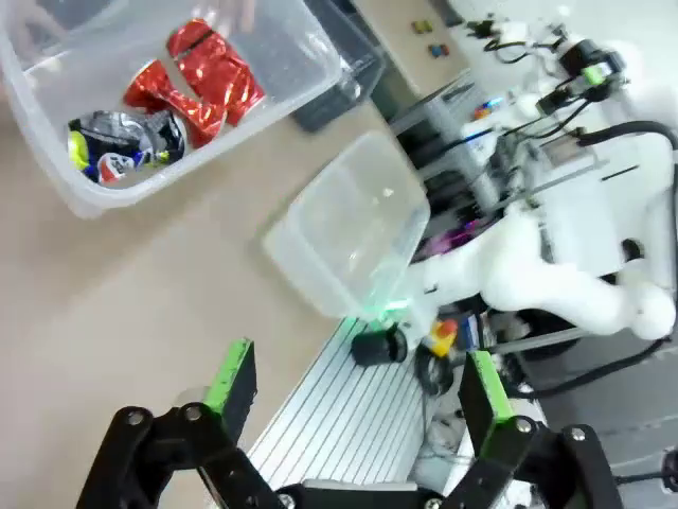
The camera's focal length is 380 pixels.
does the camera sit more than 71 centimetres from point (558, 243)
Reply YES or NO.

YES

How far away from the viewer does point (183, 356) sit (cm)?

44 centimetres or so.

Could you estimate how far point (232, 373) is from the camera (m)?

Close to 0.11 metres.

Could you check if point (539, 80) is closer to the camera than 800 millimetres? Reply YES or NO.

NO

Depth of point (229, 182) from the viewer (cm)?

Around 56 centimetres.

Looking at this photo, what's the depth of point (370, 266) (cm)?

I'd say 74 centimetres.

